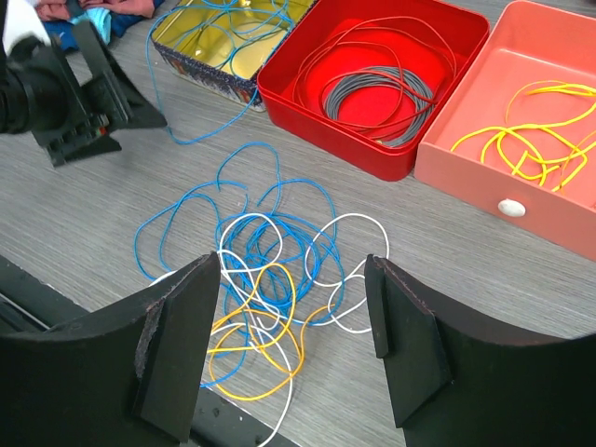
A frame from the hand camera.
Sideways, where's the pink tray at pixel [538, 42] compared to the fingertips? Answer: right 253 mm
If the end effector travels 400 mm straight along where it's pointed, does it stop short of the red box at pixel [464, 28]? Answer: no
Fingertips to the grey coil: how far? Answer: 331 mm
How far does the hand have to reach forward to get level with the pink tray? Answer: 308 mm
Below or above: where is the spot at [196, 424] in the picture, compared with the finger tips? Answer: below
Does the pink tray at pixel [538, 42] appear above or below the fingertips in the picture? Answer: above
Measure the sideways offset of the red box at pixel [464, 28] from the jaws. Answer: right 175 mm
